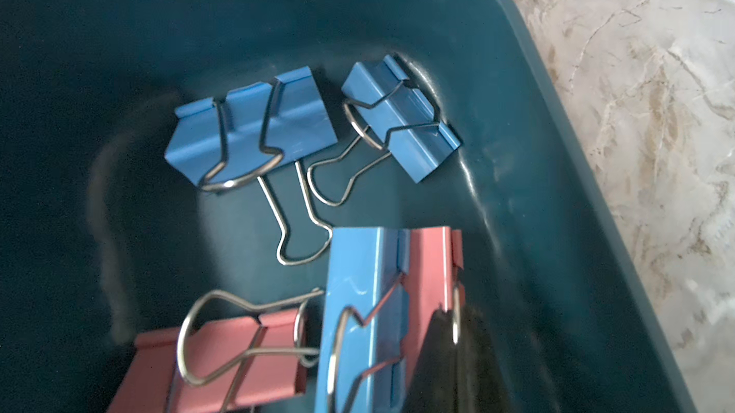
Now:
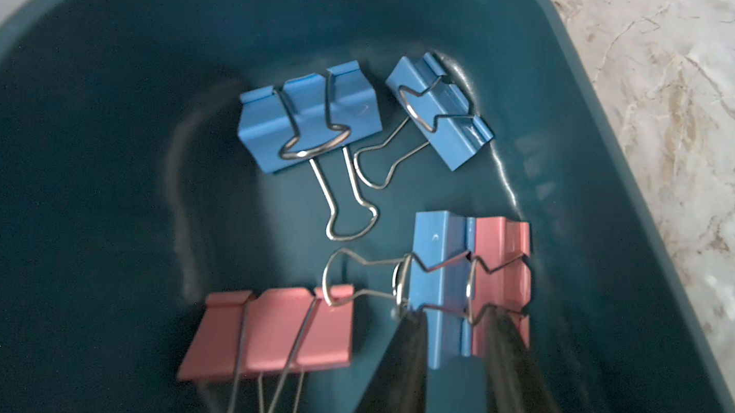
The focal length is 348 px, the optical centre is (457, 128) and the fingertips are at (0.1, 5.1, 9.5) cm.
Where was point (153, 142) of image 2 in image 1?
[71, 167]
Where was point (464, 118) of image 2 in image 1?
[427, 126]
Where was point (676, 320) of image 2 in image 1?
[643, 339]
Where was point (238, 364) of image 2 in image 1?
[167, 412]
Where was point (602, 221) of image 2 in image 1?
[570, 239]
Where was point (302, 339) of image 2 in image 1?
[242, 375]
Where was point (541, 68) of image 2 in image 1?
[505, 73]
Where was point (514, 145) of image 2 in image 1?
[482, 153]
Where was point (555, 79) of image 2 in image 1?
[519, 85]
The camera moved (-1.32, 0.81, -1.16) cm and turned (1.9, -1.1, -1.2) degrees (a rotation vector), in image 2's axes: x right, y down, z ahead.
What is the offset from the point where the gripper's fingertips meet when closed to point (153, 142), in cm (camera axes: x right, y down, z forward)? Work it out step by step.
In image 1: (71, 167)
Lens distortion: small
Corrected for the turn = (71, 167) rotated by (-1.9, 1.1, 1.2) degrees = (83, 170)
Disparity in x = 83 − 153 = -70 px
Pixels from centre = 83 − 457 = -374 px
Depth = (focal length × move right − pixels from centre × move ahead) / disparity = (348 × (-1.32) − (-374) × (-1.16)) / (-70) = (-459.36 − 433.84) / (-70) = -893.2 / (-70) = 12.8 cm
Right of the camera = (x − centre x) × depth / focal length = (153 − 457) × 12.8 / 348 = -11.2 cm
Down from the camera = (y − centre y) × depth / focal length = (142 − 128) × 12.8 / 348 = 0.5 cm
From the fingertips = (right, down, depth) − fingertips = (-11.2, 0.5, 12.8) − (0.1, 5.1, 9.5) = (-11.3, -4.6, 3.3) cm
Would closing now pinch that exact spot? no
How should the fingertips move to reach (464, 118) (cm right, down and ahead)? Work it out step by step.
In image 1: (427, 126)
Lens distortion: small
Corrected for the turn = (427, 126) rotated by (-1.9, 1.1, 1.2) degrees = (434, 137)
Disparity in x = 434 − 464 = -30 px
Pixels from centre = 434 − 457 = -23 px
Depth = (focal length × move right − pixels from centre × move ahead) / disparity = (348 × (-1.32) − (-23) × (-1.16)) / (-30) = (-459.36 − 26.68) / (-30) = -486.04 / (-30) = 16.2 cm
Right of the camera = (x − centre x) × depth / focal length = (464 − 457) × 16.2 / 348 = 0.3 cm
Down from the camera = (y − centre y) × depth / focal length = (118 − 128) × 16.2 / 348 = -0.5 cm
From the fingertips = (right, down, depth) − fingertips = (0.3, -0.5, 16.2) − (0.1, 5.1, 9.5) = (0.2, -5.6, 6.7) cm
Would closing now pinch that exact spot? no
